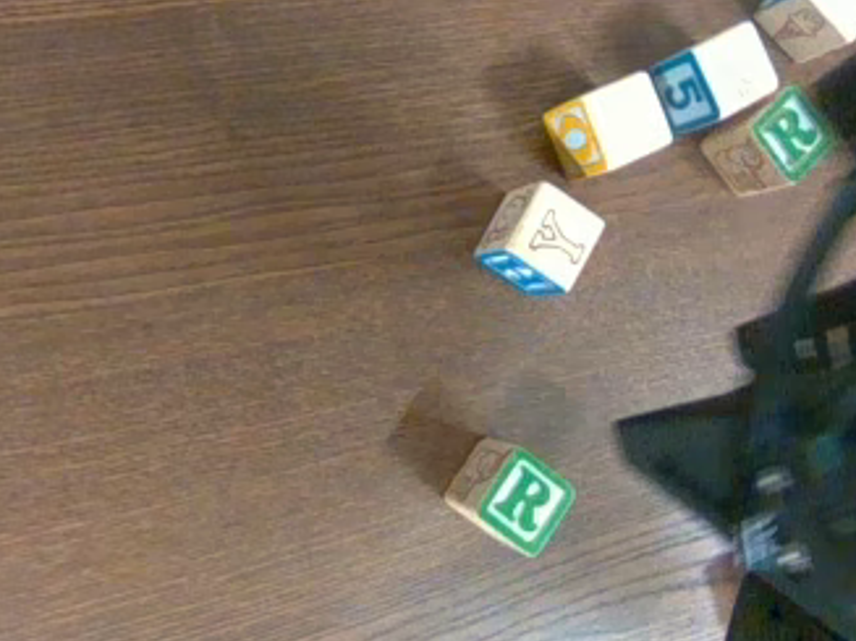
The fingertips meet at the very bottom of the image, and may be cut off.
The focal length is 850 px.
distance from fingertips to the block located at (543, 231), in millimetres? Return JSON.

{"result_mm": 240}

